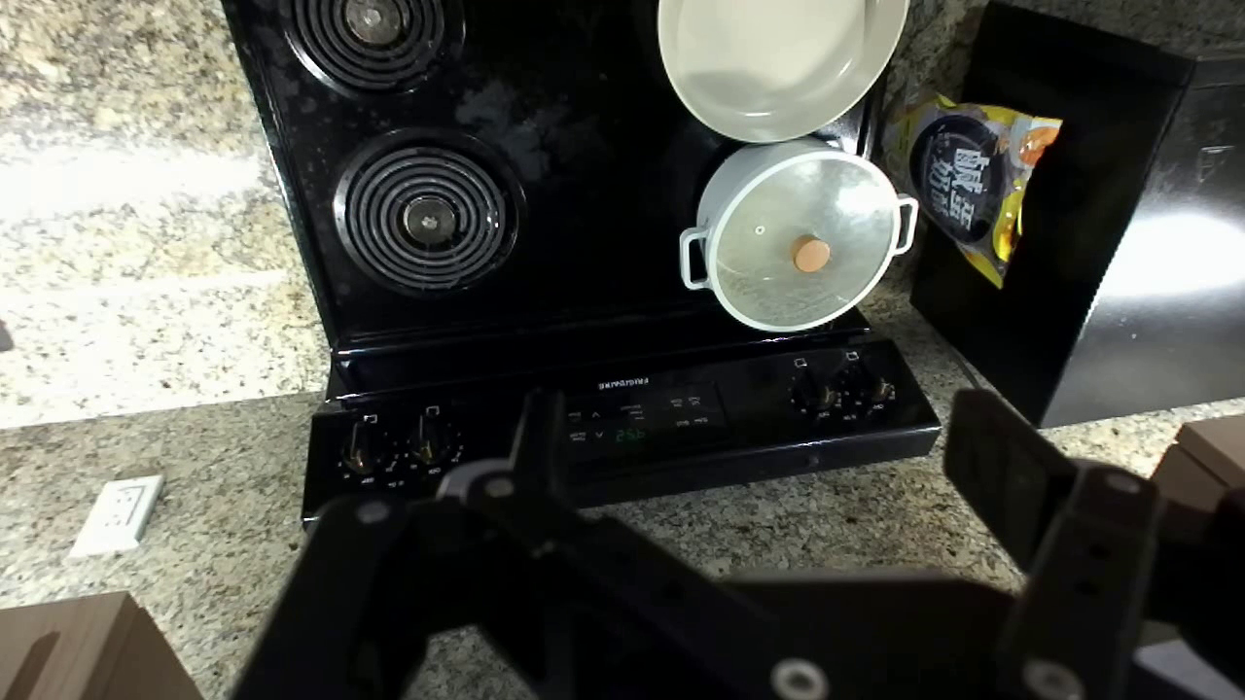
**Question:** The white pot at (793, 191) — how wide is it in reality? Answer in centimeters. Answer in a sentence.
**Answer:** The real width of the white pot at (793, 191) is roughly 24.0 centimeters.

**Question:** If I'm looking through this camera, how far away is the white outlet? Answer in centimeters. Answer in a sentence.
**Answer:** The white outlet sits 85.5 centimeters from the camera.

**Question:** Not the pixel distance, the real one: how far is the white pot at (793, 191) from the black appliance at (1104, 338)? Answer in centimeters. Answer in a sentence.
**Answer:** Between the white pot at (793, 191) and the black appliance at (1104, 338), the distance is 41.0 centimeters.

